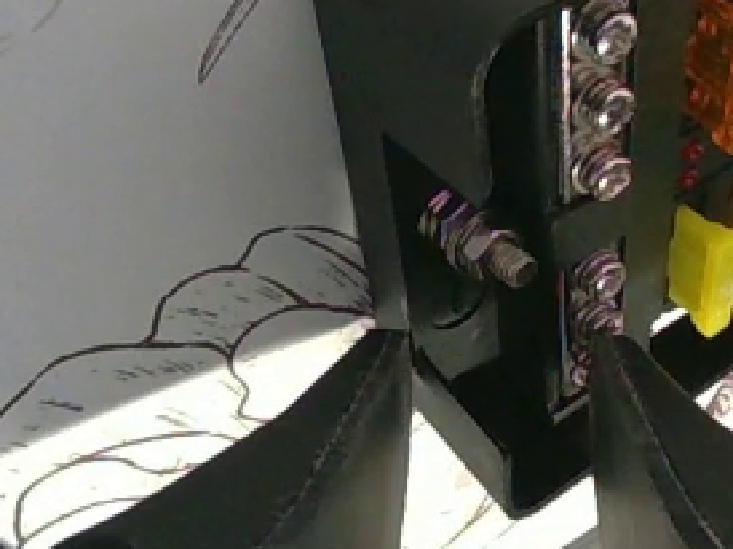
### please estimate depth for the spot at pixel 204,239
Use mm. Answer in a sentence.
The spot at pixel 204,239 lies at roughly 134 millimeters from the camera.

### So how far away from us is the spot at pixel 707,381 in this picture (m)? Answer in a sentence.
The range from the camera to the spot at pixel 707,381 is 0.162 meters.

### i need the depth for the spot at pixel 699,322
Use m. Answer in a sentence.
The range from the camera to the spot at pixel 699,322 is 0.150 meters.

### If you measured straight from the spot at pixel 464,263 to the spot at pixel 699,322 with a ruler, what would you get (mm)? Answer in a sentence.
From the spot at pixel 464,263 to the spot at pixel 699,322 it is 41 millimeters.

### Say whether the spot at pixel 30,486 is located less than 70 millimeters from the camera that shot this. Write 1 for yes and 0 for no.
0

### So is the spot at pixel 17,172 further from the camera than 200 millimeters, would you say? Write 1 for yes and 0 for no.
0

